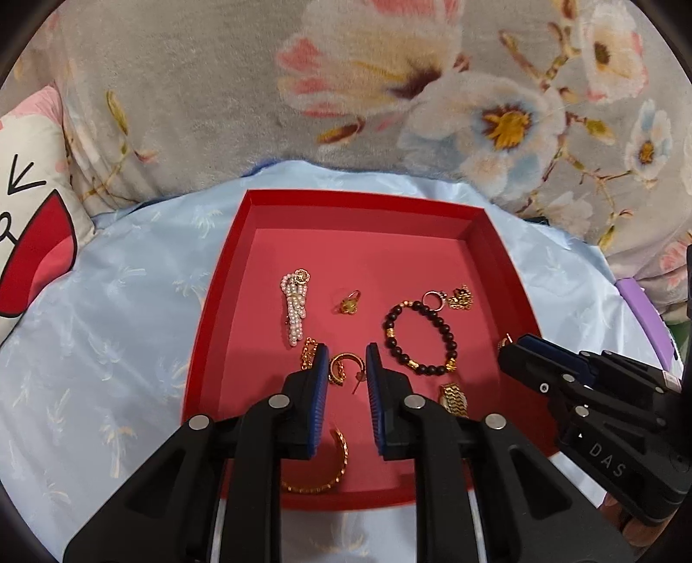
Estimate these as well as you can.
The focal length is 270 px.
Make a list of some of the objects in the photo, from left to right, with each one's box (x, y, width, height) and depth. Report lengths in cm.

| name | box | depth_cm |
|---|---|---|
| red tray | [183, 190, 374, 320] | 25.4 |
| pearl bracelet | [280, 269, 30, 78] | 21.4 |
| gold bangle | [281, 428, 68, 67] | 15.2 |
| gold chain | [281, 337, 68, 158] | 19.1 |
| gold hoop earring | [329, 353, 37, 41] | 18.4 |
| black bead bracelet | [383, 301, 75, 75] | 19.8 |
| gold bangle | [438, 383, 30, 35] | 17.2 |

